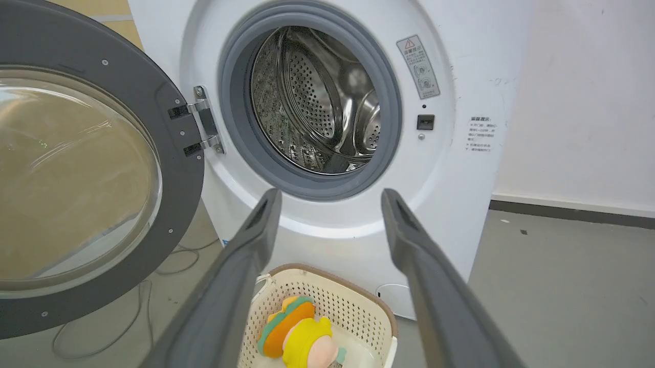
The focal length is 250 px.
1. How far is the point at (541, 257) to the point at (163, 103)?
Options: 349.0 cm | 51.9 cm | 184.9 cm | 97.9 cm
97.9 cm
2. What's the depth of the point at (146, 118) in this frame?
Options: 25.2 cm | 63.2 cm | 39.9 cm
39.9 cm
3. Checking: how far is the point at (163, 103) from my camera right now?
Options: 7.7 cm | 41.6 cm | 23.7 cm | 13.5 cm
41.6 cm
